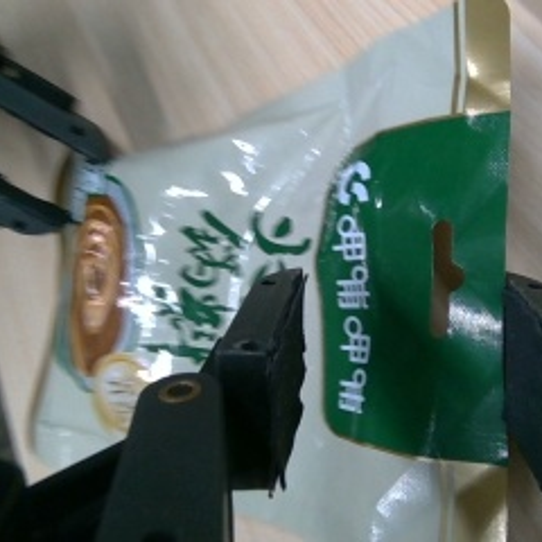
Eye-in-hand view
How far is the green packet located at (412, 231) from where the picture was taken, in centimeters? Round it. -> It's roughly 11 cm from the lens.
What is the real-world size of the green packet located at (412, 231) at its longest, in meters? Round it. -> Roughly 0.08 m.
